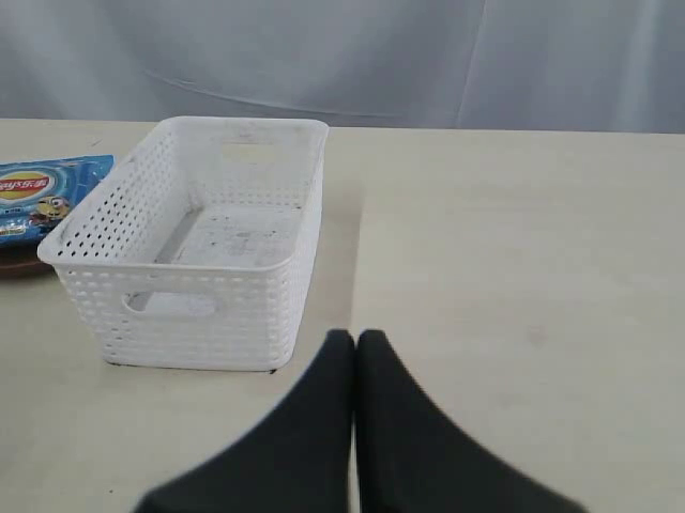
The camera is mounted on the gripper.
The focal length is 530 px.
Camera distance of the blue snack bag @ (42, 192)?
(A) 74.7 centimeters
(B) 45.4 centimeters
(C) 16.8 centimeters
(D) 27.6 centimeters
B
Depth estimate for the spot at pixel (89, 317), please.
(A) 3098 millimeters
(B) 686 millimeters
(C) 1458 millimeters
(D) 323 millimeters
D
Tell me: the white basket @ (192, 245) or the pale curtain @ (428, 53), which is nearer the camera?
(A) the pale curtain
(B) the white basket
B
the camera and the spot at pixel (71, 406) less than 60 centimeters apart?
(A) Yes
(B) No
A
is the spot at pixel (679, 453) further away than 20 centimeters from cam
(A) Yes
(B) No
A
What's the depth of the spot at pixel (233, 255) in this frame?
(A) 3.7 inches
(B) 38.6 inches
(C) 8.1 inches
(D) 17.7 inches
D
